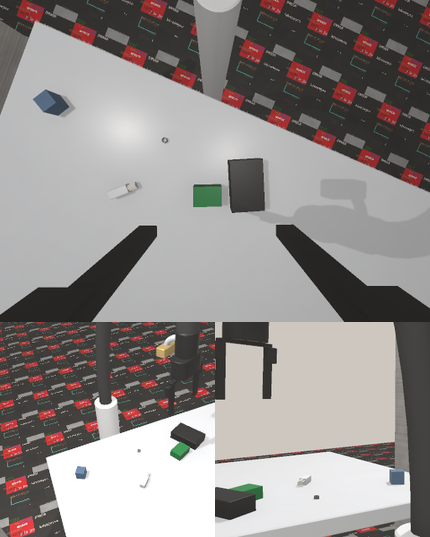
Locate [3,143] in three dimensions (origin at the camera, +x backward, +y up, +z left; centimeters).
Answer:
(-29.8, 3.2, 38.0)

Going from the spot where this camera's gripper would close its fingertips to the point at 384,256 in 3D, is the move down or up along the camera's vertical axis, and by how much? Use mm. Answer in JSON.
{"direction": "down", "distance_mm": 135}

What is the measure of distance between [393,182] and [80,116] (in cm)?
60.5

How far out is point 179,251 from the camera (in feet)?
1.041

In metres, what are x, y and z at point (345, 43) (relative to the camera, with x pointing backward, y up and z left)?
(-1.060, 0.749, -0.835)

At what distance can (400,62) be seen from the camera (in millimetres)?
1076

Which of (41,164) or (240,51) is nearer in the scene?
(41,164)

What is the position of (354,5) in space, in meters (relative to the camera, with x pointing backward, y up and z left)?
(-1.050, 0.987, -0.880)

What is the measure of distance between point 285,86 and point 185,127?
997 millimetres

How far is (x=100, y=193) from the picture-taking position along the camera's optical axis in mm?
308

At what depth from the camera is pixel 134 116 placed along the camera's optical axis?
0.303 m

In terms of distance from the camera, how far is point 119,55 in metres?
1.022

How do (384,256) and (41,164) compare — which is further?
(384,256)

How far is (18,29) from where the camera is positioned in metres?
0.997

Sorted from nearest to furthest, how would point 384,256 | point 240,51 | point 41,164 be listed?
point 41,164, point 384,256, point 240,51

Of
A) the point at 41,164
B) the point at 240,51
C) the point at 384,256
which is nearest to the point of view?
the point at 41,164

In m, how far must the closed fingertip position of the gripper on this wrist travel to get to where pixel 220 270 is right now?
0.247

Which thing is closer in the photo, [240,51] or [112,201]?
[112,201]

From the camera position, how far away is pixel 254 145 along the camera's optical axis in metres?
0.312

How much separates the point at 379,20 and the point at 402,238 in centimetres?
144.8

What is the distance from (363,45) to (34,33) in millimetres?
1571

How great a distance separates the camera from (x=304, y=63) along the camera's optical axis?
105.8 centimetres

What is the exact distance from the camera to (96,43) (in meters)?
1.015

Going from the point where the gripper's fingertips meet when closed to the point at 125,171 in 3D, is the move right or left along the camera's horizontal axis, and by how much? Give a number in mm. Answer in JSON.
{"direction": "left", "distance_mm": 167}

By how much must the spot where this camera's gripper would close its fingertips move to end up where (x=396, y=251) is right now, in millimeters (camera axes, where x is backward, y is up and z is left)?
(-199, -125, -361)

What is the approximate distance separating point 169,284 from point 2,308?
0.314m

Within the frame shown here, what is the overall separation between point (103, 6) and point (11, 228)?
4.293 feet
